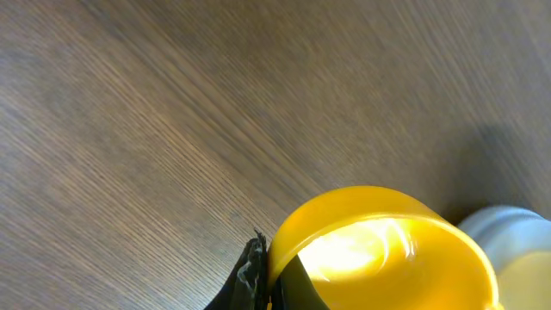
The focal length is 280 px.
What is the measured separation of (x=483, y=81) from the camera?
24.4cm

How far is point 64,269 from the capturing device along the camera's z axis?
159 millimetres

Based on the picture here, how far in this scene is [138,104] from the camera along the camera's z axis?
16.4 cm

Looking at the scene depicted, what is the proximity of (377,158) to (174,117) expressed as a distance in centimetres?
15.0

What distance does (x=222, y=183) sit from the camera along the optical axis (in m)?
0.182

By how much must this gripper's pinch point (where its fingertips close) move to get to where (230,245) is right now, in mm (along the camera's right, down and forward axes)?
(-29, 27, 92)

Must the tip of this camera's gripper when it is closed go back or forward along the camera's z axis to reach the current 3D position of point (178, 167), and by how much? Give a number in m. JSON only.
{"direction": "forward", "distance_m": 0.078}

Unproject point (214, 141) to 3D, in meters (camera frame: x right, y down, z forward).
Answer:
(-0.039, -0.009, 0.179)

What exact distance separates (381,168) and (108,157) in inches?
7.46

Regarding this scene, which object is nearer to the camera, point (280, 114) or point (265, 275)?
point (265, 275)

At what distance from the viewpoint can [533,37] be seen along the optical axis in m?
0.258

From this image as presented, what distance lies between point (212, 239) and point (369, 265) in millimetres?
111

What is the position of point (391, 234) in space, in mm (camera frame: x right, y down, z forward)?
(41, 28, 98)

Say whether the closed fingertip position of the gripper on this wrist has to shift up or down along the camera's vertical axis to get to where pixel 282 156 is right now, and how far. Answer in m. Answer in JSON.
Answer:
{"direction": "up", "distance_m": 0.033}

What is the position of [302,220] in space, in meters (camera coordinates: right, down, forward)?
(0.008, 0.020, 0.085)

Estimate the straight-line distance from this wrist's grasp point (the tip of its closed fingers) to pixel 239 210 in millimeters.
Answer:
95

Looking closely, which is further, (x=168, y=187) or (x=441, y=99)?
(x=441, y=99)

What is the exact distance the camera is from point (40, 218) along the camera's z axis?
15.4 cm

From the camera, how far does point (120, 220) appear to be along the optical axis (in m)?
0.166

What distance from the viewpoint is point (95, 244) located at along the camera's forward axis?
0.163m

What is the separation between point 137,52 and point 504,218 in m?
0.296

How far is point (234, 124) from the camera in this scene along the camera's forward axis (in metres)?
0.182

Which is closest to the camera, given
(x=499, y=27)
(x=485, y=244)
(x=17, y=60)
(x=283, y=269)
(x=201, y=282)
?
(x=283, y=269)

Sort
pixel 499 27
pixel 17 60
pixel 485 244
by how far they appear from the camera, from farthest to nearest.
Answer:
1. pixel 499 27
2. pixel 485 244
3. pixel 17 60

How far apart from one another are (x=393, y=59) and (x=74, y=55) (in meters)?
0.211

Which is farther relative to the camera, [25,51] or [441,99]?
[441,99]

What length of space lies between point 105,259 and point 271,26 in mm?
178
